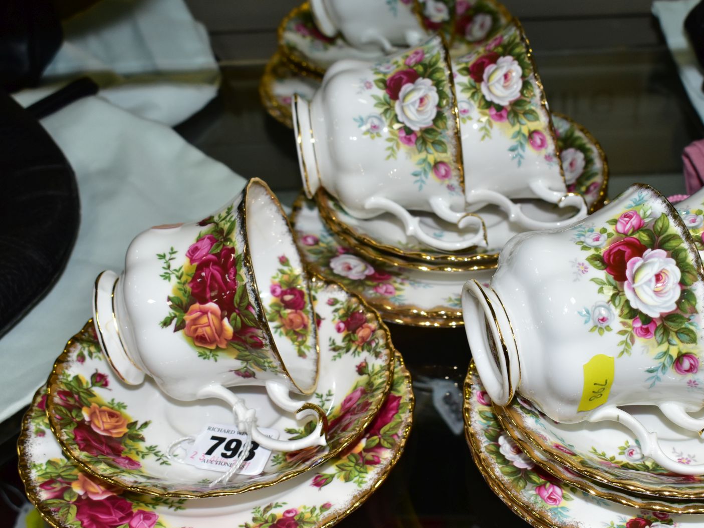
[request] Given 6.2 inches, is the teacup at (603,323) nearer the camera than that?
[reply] No.
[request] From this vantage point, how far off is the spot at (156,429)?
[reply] 17.5 inches.
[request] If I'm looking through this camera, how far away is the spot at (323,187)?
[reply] 20.2 inches.
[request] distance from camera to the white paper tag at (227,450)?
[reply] 17.1 inches.
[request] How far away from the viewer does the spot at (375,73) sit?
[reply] 19.6 inches.
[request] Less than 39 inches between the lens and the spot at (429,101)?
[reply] Yes.
